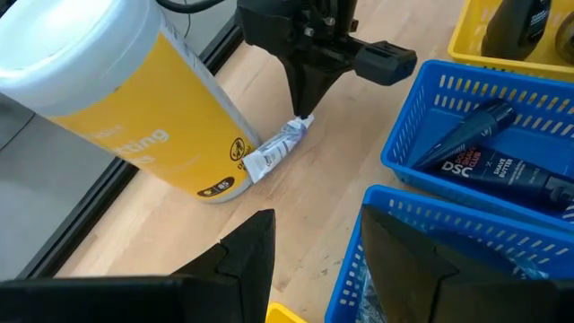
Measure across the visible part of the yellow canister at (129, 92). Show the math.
True span ≈ 9.6 cm
Edge pixels: (101, 146), (167, 21)
Span in pixels = √((167 − 101)² + (146 − 21)²) = 141 px
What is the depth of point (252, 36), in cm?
22.8
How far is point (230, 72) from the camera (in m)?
0.41
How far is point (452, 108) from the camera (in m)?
0.29
